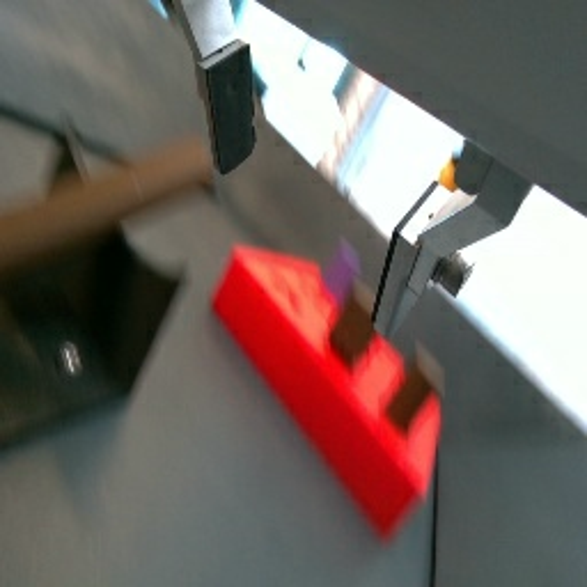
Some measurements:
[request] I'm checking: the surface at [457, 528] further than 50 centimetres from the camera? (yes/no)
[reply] No.
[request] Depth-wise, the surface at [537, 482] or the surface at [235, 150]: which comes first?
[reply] The surface at [235, 150].
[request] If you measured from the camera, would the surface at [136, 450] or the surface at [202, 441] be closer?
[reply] The surface at [136, 450].
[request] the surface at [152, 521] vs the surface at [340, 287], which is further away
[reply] The surface at [340, 287].
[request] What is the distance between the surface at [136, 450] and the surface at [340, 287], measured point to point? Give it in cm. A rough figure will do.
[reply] Approximately 33 centimetres.
